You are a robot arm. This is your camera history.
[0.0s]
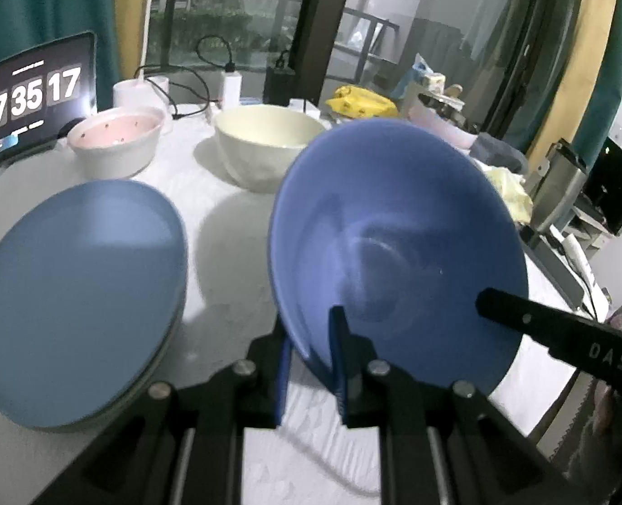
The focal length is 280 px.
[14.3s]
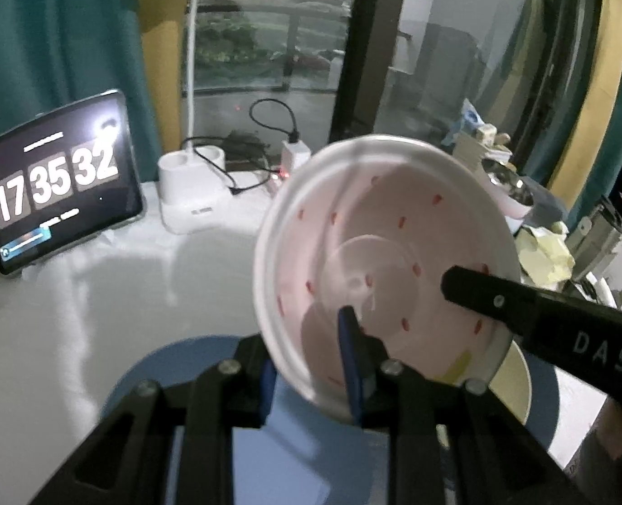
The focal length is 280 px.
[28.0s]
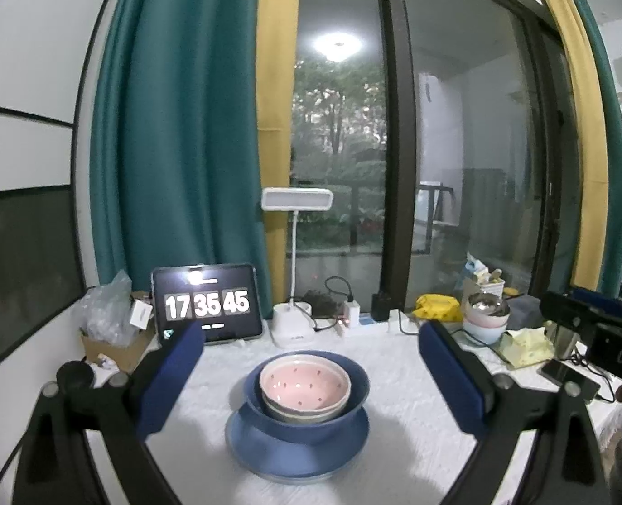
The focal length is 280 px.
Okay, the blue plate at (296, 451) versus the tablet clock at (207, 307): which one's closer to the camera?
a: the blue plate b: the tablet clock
a
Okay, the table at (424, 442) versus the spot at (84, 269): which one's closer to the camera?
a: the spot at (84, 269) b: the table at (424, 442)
b
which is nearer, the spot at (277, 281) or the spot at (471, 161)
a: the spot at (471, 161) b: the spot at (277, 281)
b
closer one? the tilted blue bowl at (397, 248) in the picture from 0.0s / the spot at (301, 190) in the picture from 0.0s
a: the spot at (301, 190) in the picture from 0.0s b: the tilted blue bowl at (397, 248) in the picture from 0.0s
a
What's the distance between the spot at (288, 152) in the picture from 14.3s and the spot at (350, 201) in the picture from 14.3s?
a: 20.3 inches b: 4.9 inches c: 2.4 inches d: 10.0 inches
d
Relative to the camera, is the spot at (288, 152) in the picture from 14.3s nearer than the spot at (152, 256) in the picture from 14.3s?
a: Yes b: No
b
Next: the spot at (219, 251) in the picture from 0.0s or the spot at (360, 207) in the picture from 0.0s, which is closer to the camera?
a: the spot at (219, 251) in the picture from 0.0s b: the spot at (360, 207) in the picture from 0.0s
b
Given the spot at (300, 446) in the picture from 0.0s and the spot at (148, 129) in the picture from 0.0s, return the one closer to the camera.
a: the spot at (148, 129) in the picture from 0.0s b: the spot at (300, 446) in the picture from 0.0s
b
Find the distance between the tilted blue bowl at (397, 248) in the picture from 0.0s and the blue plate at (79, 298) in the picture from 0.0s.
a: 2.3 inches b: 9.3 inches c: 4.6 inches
b
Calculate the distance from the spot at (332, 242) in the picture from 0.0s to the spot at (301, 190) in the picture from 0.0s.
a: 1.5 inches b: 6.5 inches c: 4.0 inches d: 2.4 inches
d
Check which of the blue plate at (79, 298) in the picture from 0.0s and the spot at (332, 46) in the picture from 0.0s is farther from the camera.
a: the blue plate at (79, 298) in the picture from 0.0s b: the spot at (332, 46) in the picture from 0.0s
b
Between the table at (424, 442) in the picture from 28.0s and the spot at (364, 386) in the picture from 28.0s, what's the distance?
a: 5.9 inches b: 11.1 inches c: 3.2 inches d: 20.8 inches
a
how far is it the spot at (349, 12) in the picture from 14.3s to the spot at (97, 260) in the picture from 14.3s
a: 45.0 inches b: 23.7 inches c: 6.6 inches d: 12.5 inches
b
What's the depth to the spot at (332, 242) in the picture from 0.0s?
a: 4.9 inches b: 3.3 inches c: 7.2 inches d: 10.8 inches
c
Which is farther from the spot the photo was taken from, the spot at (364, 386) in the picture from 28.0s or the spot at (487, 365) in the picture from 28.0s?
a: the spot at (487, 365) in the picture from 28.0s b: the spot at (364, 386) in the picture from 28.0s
a
